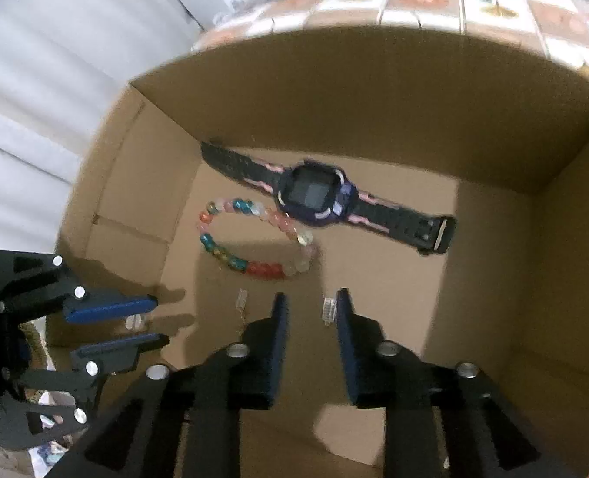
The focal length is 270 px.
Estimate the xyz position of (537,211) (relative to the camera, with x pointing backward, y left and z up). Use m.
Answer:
(-0.123, -0.161, 0.018)

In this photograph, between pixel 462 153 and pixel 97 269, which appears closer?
pixel 462 153

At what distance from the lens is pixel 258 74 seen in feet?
0.449

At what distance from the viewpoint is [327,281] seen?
0.591ft

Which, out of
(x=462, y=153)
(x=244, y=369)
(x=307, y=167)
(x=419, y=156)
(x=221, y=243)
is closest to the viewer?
(x=244, y=369)

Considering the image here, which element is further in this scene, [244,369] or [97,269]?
[97,269]

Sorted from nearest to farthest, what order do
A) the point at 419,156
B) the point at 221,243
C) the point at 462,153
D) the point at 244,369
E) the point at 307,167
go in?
the point at 244,369, the point at 462,153, the point at 419,156, the point at 307,167, the point at 221,243

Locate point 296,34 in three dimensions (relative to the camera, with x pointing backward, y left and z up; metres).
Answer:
(-0.102, 0.001, 0.099)

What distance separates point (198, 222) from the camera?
0.760 feet

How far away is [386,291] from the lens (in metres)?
0.162

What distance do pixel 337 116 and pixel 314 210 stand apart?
0.208ft

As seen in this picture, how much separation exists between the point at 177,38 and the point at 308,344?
143.8cm

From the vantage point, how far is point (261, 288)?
19.8 centimetres

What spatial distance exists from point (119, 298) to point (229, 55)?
0.505ft

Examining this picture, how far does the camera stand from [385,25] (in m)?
0.082

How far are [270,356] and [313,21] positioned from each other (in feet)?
1.219

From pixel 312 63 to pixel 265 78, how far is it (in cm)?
3.4

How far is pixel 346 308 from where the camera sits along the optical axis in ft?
0.334

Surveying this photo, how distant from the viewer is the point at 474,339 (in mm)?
130

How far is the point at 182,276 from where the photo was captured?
0.756 ft

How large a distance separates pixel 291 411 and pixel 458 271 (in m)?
0.152

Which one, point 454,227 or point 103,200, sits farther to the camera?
point 103,200

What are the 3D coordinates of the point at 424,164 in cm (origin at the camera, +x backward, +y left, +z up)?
(-15.9, -8.7, 5.0)
